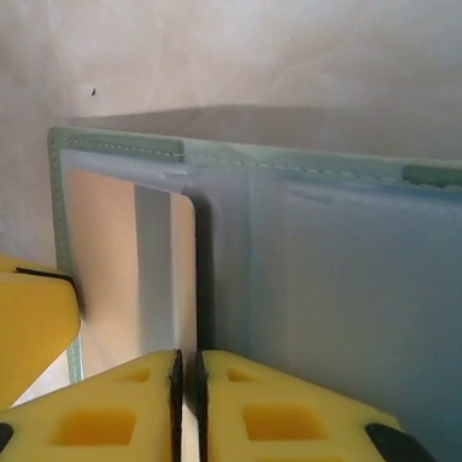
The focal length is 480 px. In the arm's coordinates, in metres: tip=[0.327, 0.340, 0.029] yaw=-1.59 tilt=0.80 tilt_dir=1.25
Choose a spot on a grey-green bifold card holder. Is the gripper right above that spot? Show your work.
Grey-green bifold card holder: pixel (405, 285)
Going straight down, the gripper lands at: (240, 342)
Error right in the picture ≈ 0.036 m
Error up in the picture ≈ 0.028 m
Picture right, in the arm's axes = (cos(yaw), sin(yaw)) = (cos(-1.59), sin(-1.59)) = (-0.019, -1.000)
Picture up, in the arm's axes = (-sin(yaw), cos(yaw)) = (1.000, -0.019)
Move = error right * picture right + error up * picture up = 0.036 * (-0.019, -1.000) + 0.028 * (1.000, -0.019) = (0.027, -0.037) m
New position = tip + move = (0.327, 0.340) + (0.027, -0.037) = (0.354, 0.303) m
Distance to move = sqrt(0.027^2 + (-0.037)^2) = 0.046 m
Lined up (within 0.02 m)? 0.046 >= 0.02, so no
